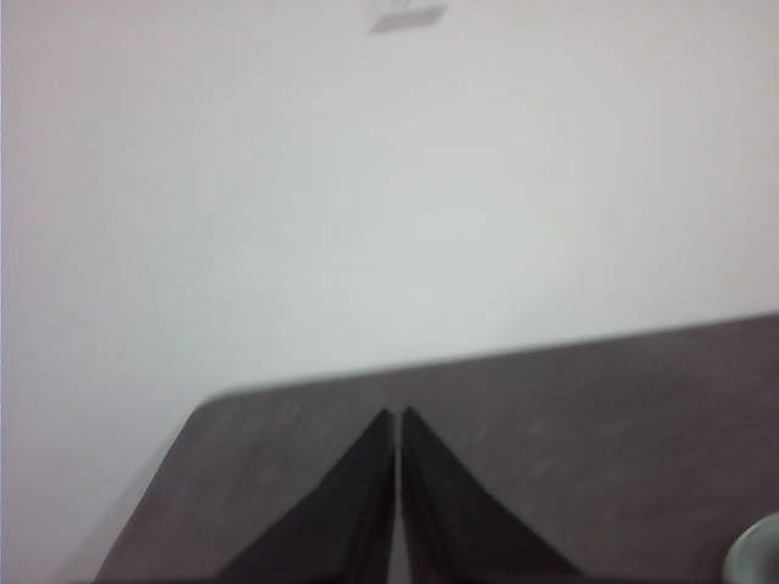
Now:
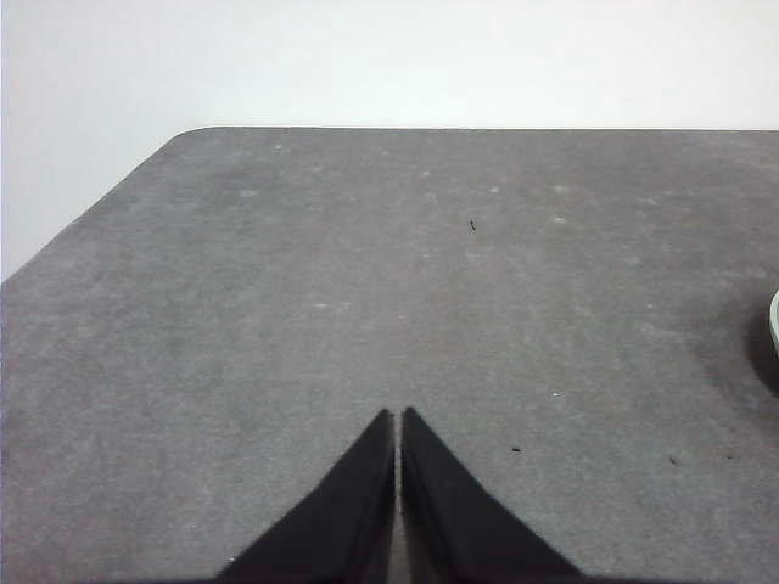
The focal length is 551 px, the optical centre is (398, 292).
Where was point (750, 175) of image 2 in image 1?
[696, 384]
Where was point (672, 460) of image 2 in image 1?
out of view
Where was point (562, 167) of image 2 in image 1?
[535, 397]
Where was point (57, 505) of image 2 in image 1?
out of view
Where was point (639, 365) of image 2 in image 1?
out of view
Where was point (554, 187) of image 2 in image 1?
[530, 425]
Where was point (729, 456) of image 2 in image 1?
out of view
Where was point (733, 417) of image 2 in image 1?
out of view
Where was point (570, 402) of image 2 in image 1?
out of view
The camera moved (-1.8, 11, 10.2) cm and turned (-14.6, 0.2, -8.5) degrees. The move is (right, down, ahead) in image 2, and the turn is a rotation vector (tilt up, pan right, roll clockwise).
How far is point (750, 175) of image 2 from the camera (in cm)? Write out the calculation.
Match in image 1: (696, 384)
Lens distortion: small
Without the rotation = (696, 384) rotated by (14.6, -0.2, 8.5) degrees = (682, 285)
Disparity in y = 285 − 175 = 110 px
Pixels from centre = 285 − 292 = -7 px
Depth = (focal length × move down − pixels from centre × move ahead) ÷ disparity = (551 × 11 − (-7) × 10.2) ÷ 110 = (6061 − (-71.4)) ÷ 110 = 6132.4 ÷ 110 = 55.7 cm
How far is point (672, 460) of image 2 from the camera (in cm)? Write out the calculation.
Match in image 1: out of view, so can't triangulate
Estimated depth ≈ 26.1 cm
